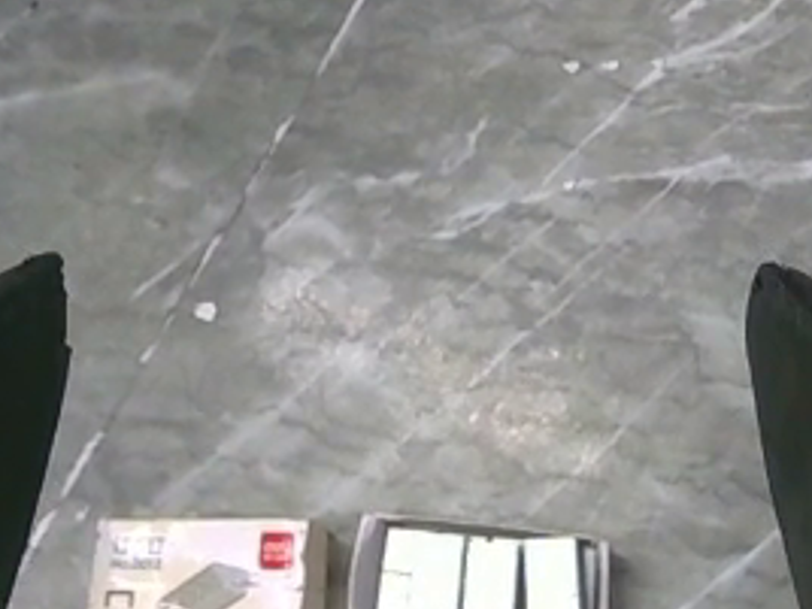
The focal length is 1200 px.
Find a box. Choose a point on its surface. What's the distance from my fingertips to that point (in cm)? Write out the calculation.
Where the fingertips would meet: pixel (403, 297), depth: about 14.9 cm
Box: pixel (186, 586), depth: about 28.2 cm
Forward = object depth - fingertip depth = 28.2 - 14.9 = 13.3 cm
Right of the fingertips: about -5.6 cm
Down from the fingertips: about 8.5 cm
Straight-line distance = sqrt(forward^2 + right^2 + down^2) = sqrt(13.3^2 + (-5.6)^2 + 8.5^2) = 16.7 cm
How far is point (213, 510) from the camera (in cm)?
30.5
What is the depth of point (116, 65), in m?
0.370
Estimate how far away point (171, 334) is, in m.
0.328
